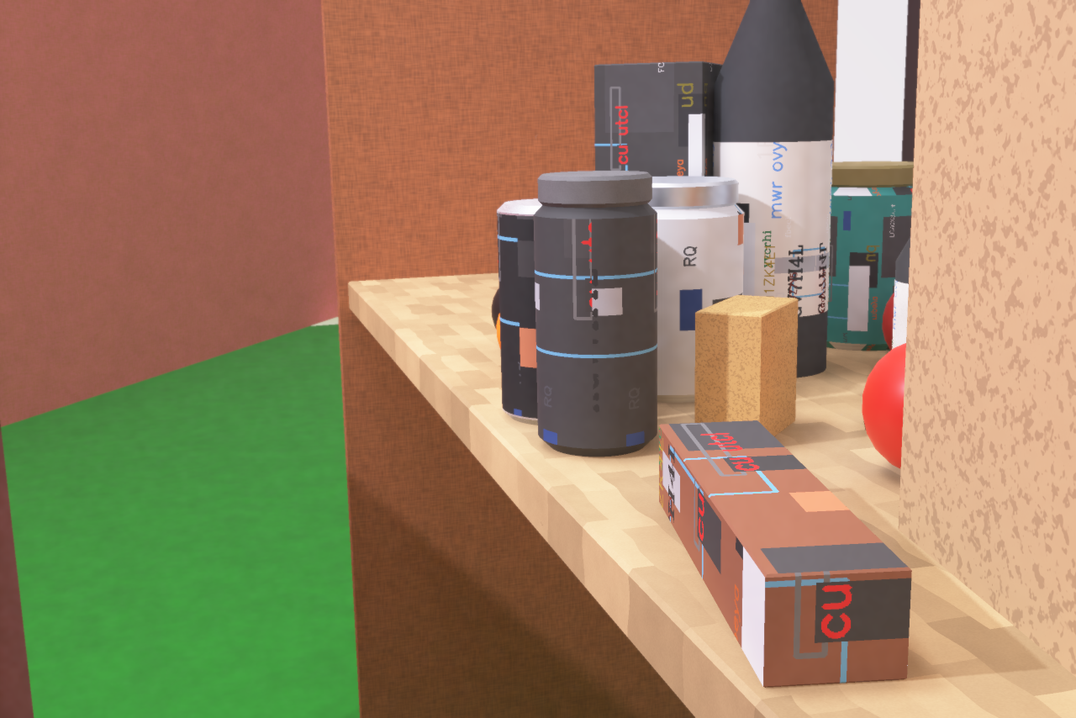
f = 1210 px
If I'm looking through this camera, how far away is the jar at pixel [596, 312]? -> approx. 59.1 centimetres
If I'm looking through this camera, how far away is the box at pixel [746, 361]? -> approx. 61.4 centimetres
If I'm looking through this camera, how far away is the spot at [317, 14]? -> approx. 503.8 centimetres
If I'm looking through this camera, how far away is the spot at [471, 302]? -> approx. 111.6 centimetres
If I'm looking through this camera, how far away is the spot at [147, 31]? -> approx. 404.5 centimetres
If I'm looking through this camera, how far away is the spot at [894, 364]? -> approx. 55.3 centimetres
Is the spot at [483, 662] less than 60 centimetres away from where the picture was taken? (Y/N) -> N
Need depth of the spot at [752, 545] from the camera. -> approx. 38.3 centimetres
